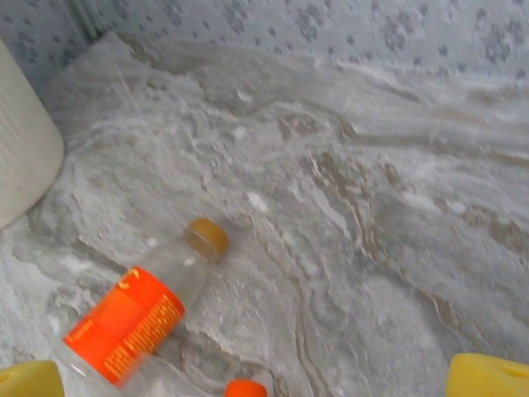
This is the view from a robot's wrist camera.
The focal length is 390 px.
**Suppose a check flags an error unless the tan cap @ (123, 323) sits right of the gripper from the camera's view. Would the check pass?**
no

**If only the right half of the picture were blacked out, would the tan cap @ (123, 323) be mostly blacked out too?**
no

